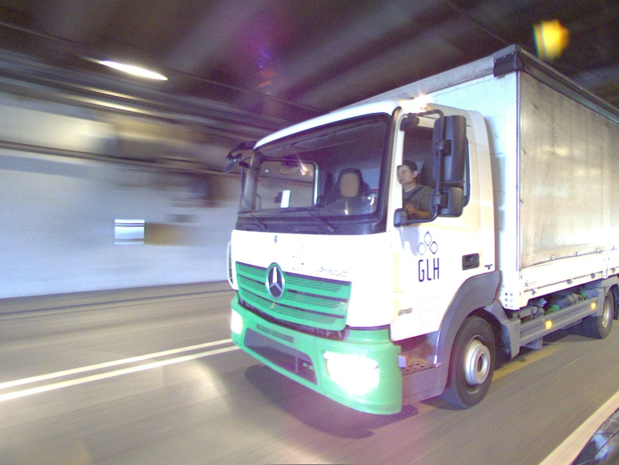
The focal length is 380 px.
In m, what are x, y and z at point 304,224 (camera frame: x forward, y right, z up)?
(3.48, -0.05, 0.07)

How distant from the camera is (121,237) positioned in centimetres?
889

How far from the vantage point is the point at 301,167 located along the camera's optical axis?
15.6 feet

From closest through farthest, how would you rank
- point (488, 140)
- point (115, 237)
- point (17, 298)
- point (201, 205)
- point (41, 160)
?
point (488, 140), point (17, 298), point (41, 160), point (115, 237), point (201, 205)

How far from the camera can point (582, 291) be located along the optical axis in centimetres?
510

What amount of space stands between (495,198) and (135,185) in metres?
8.13

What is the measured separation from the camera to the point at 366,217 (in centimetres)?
292

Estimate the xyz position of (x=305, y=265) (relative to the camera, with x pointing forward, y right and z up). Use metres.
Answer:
(3.39, -0.03, -0.28)

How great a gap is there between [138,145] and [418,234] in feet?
24.0

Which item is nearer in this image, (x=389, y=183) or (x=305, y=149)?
(x=305, y=149)

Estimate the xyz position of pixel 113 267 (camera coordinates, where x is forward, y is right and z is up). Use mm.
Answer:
(8766, -4466, -771)

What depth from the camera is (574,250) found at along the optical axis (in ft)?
13.9

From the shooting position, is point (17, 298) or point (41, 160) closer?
point (17, 298)

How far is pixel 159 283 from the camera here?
9.39m

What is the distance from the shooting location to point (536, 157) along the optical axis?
361 centimetres

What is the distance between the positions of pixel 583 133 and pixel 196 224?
8325mm

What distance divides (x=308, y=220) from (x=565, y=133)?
2895 millimetres

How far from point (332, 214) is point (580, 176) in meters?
3.06

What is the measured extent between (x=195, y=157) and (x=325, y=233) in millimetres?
6911

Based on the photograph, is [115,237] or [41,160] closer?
[41,160]

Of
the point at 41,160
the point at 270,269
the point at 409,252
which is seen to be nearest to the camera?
the point at 409,252

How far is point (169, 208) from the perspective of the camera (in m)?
9.58

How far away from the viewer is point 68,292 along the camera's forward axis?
808 cm
